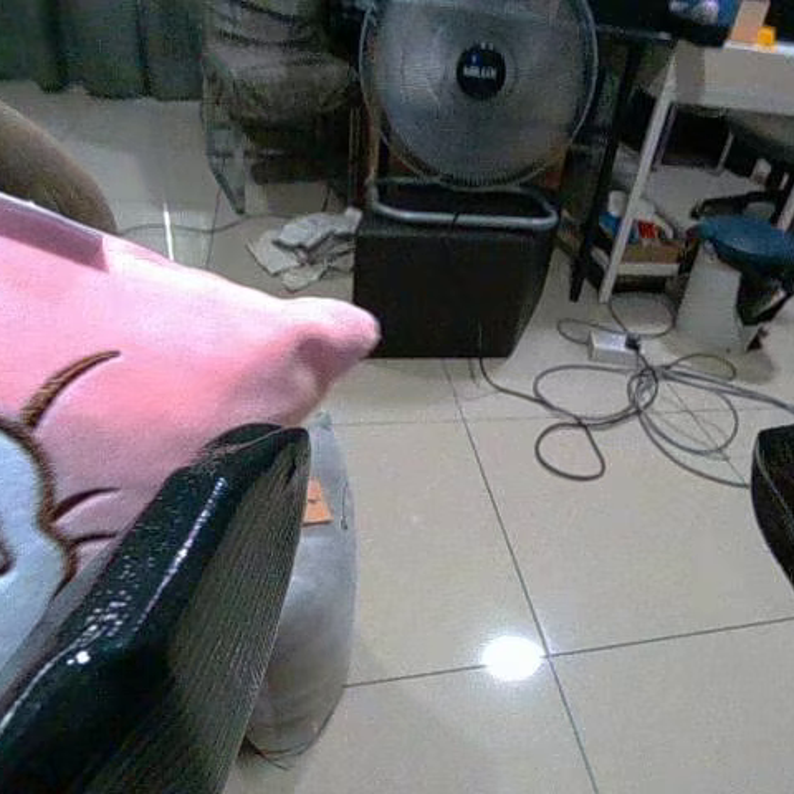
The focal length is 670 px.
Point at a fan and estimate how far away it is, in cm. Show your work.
Location: (477, 83)
Opposite edges: (366, 97), (591, 97)
Span in the image = 591 − 366 = 225 px
Actual span ≈ 44.4 cm
Depth = focal length × actual span ÷ span in the image = 670 × 44.4 ÷ 225 = 132.2 cm
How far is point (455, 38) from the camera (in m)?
1.261
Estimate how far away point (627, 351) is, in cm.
162.9
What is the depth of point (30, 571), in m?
0.185
